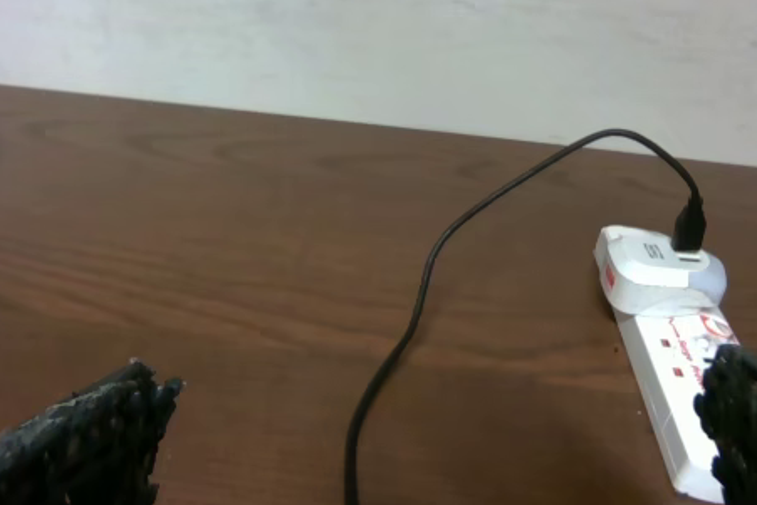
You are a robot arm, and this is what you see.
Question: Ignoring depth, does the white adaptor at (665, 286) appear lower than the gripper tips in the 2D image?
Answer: No

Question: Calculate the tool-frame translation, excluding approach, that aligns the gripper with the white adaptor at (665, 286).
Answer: 14.6 cm to the right / 10.4 cm down

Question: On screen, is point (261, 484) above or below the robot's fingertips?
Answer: Below

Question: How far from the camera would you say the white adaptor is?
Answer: Roughly 32.2 cm

